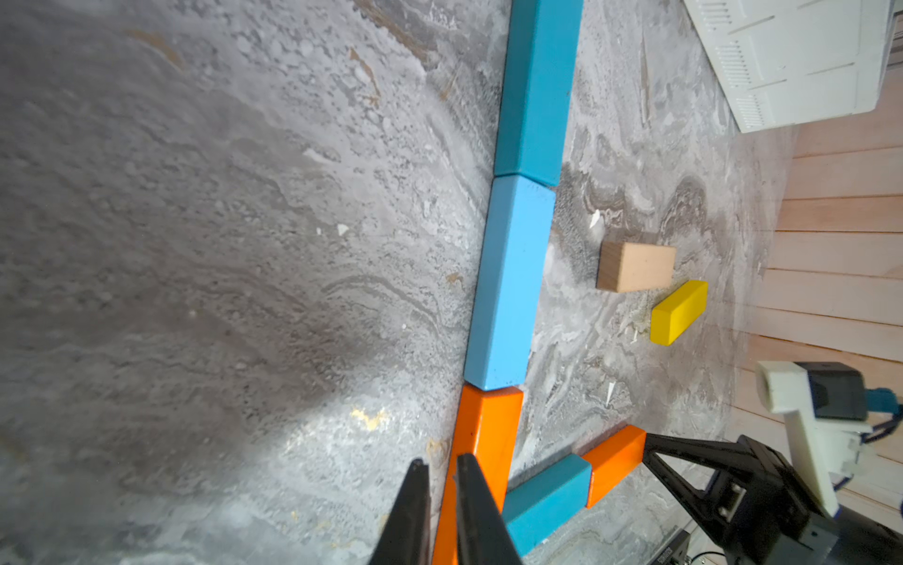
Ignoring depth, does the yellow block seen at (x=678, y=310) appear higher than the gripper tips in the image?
Yes

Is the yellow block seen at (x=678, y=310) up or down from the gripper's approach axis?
Down

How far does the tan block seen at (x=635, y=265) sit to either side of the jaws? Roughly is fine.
Right: 125 millimetres

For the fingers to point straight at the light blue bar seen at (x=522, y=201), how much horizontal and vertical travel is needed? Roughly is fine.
Right: 33 millimetres and up: 59 millimetres

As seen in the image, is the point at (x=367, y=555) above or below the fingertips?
Below

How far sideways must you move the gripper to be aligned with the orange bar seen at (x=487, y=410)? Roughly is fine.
Right: 19 millimetres

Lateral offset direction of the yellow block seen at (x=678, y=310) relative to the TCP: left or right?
Right

